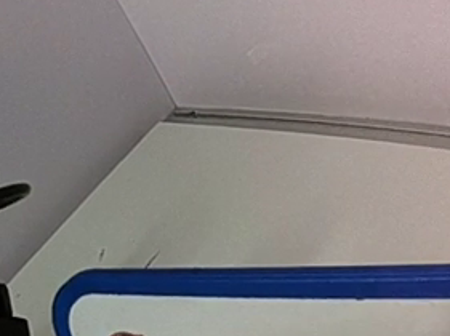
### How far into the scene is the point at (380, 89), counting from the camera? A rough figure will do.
~52 cm

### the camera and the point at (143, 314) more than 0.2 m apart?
No

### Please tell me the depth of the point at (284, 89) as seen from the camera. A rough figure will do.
~60 cm

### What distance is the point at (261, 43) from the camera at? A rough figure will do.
~58 cm

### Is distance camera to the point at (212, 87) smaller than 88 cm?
Yes

